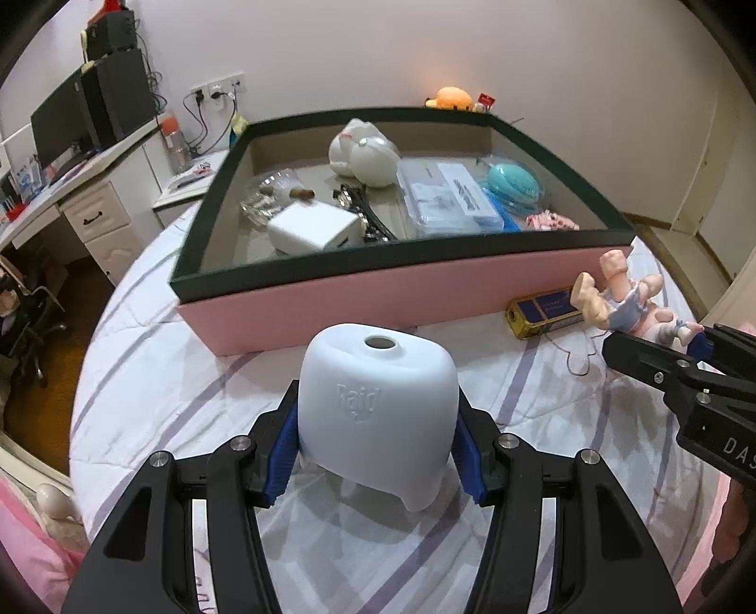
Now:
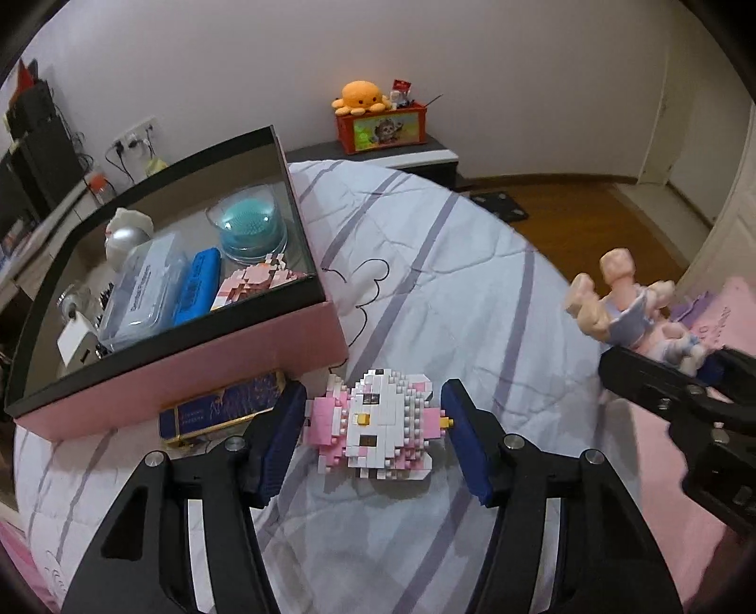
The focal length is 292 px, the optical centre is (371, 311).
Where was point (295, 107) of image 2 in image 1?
[386, 98]
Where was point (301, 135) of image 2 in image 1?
hidden
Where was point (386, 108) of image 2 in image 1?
hidden
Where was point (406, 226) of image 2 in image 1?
hidden
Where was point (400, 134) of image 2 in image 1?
hidden
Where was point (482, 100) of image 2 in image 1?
[550, 128]
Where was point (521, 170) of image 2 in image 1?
hidden
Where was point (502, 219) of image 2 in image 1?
hidden
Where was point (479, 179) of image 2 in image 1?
hidden
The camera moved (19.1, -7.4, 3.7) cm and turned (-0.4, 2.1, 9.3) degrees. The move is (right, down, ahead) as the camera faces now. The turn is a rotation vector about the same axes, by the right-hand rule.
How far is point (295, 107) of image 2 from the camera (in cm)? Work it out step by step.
Same point in image 1: (386, 98)
Lens distortion: too large to triangulate
Estimated depth ~ 94.1 cm
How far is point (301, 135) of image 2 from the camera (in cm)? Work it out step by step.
Same point in image 1: hidden, so can't triangulate
Estimated depth ~ 104.7 cm
